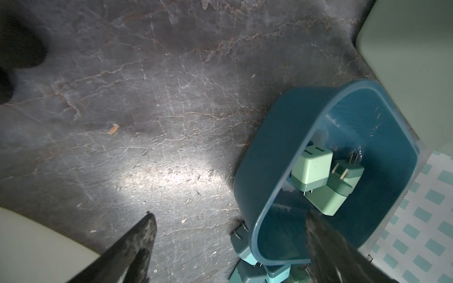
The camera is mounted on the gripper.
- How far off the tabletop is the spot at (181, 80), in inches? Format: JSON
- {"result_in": 0.0}
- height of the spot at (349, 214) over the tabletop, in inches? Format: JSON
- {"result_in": 1.3}
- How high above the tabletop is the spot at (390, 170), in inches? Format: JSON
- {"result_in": 1.7}
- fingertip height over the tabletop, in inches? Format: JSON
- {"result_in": 2.8}
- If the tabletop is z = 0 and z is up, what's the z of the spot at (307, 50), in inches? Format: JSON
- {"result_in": 0.0}
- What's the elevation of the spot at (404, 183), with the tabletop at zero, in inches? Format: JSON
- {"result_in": 2.4}
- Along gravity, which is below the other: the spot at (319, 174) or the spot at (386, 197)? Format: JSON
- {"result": "spot at (319, 174)"}
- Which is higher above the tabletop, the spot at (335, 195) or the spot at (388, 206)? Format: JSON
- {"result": "spot at (388, 206)"}
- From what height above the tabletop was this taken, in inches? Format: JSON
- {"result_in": 5.2}
